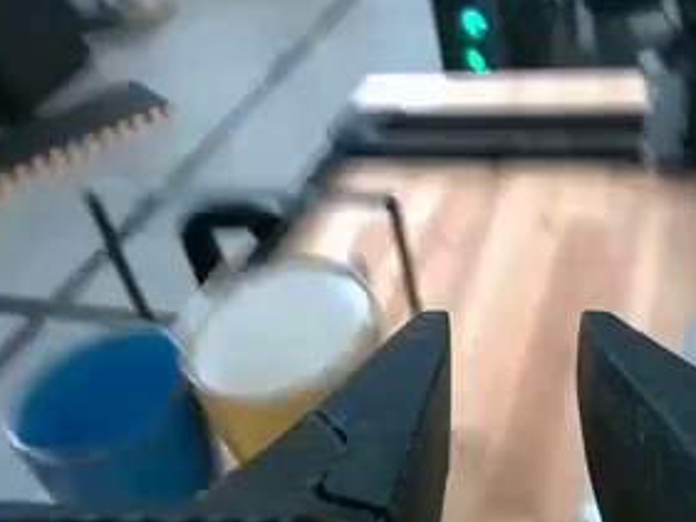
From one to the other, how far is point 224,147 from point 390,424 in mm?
2986

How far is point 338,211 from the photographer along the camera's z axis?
770 millimetres

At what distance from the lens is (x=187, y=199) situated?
8.994 ft

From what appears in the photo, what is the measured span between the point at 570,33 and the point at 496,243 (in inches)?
86.25

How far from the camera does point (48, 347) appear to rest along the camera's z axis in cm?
219.3

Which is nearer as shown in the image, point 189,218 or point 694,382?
point 694,382

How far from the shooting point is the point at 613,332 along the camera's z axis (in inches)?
3.72

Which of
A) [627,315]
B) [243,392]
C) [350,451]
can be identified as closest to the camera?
[350,451]

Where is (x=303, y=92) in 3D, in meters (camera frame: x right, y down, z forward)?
(-0.170, -0.682, 3.250)

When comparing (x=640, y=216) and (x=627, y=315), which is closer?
(x=627, y=315)

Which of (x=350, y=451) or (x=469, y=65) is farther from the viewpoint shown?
(x=469, y=65)

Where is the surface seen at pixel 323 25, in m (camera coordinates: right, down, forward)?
(-0.110, -1.133, 3.838)

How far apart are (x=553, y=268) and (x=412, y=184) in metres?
0.200

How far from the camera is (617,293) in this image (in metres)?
0.587

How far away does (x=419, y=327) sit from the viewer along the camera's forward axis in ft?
0.319

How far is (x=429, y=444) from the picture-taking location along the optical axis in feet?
0.250

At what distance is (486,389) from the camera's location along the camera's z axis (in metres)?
0.544

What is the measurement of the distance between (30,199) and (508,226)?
2589mm

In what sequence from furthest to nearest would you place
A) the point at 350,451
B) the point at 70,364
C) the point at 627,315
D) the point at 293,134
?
the point at 293,134, the point at 627,315, the point at 70,364, the point at 350,451

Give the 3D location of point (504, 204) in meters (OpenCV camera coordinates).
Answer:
(0.143, -0.052, 0.716)

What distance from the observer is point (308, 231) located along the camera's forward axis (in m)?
0.753

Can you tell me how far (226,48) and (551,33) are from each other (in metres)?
1.777
